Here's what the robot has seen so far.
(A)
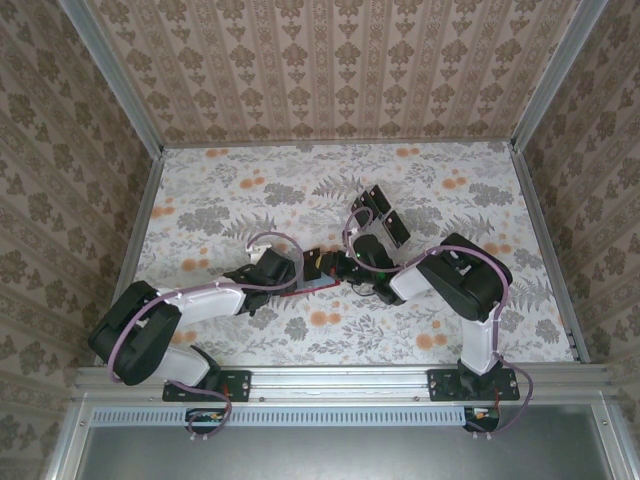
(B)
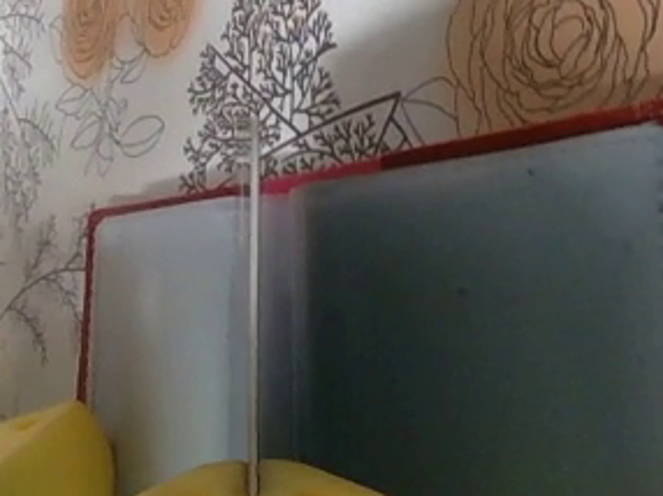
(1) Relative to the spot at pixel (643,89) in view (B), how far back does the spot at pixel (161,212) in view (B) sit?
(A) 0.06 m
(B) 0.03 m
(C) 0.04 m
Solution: A
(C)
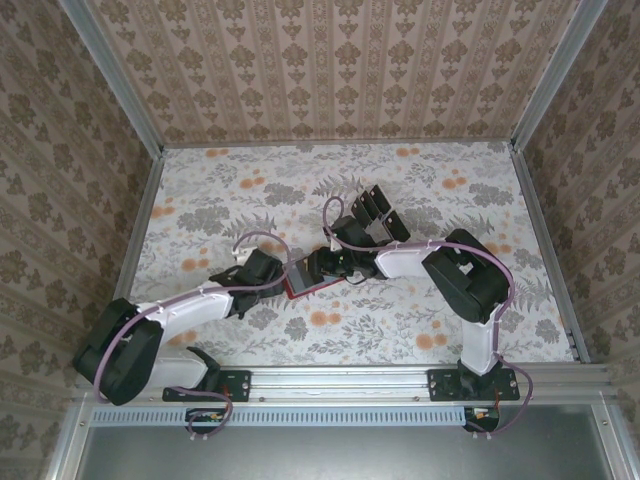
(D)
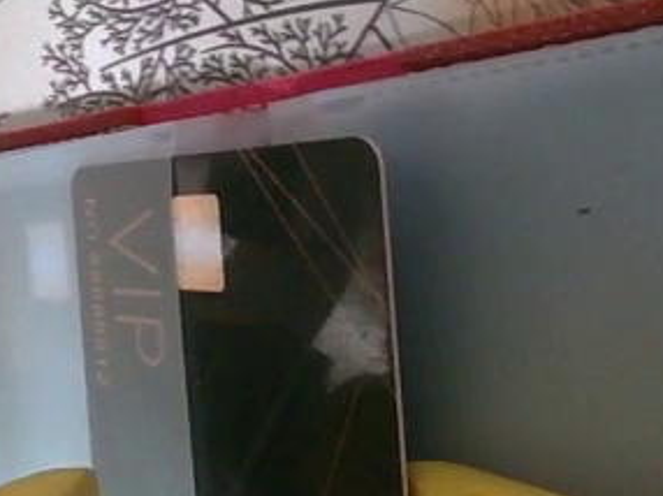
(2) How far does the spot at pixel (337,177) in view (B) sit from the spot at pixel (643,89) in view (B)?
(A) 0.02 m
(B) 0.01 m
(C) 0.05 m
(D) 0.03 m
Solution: C
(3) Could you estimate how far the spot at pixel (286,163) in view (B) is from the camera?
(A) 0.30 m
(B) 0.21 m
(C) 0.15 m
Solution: C
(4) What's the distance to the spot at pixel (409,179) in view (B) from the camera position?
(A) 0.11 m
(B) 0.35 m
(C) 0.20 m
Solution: A
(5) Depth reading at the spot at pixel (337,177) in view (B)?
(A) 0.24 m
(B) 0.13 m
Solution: B
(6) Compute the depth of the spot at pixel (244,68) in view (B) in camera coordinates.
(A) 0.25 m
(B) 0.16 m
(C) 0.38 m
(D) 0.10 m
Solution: B
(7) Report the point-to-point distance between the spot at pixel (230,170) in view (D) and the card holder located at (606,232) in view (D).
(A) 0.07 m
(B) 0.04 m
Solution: B
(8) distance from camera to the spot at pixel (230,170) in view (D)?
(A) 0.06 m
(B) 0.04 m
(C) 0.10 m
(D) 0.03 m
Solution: C
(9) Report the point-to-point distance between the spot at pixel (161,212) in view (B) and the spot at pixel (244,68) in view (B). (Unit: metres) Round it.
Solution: 0.03 m.
